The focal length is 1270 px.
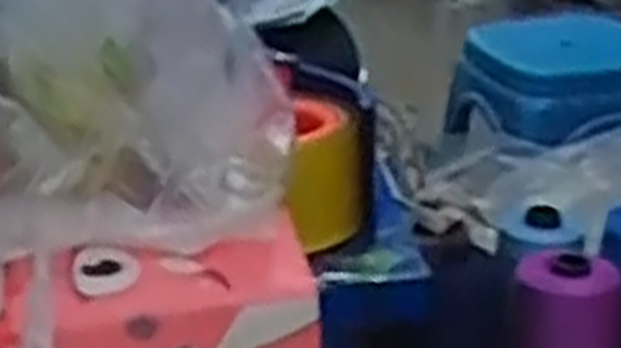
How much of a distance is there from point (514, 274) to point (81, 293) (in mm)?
371

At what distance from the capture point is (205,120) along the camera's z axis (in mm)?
555

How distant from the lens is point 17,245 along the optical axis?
515 millimetres

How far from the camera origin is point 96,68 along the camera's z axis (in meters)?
0.563

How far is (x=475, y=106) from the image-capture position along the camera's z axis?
2133 mm

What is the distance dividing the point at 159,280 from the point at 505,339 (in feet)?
1.164

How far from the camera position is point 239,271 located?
20.54 inches

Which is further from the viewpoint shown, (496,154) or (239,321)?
(496,154)

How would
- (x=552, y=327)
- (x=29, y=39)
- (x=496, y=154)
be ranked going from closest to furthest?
(x=29, y=39) < (x=552, y=327) < (x=496, y=154)

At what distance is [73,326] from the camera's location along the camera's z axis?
50.0 cm

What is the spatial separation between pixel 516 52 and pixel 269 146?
1822 millimetres

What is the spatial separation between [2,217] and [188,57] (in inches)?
4.22

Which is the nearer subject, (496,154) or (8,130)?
(8,130)

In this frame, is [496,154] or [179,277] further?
[496,154]

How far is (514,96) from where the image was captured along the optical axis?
212.8cm

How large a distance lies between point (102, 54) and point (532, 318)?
369mm

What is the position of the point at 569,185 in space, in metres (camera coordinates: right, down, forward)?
(0.234, 0.010, 1.148)

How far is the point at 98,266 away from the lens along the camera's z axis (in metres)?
0.521

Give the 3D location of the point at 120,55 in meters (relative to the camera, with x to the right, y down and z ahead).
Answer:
(-0.083, -0.052, 0.561)

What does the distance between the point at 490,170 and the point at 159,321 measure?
0.713 m

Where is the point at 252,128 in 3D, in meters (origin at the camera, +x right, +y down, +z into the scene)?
(-0.027, -0.021, 0.588)

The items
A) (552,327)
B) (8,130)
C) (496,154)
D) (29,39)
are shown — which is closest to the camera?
(8,130)

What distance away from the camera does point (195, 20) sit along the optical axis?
1.836 feet
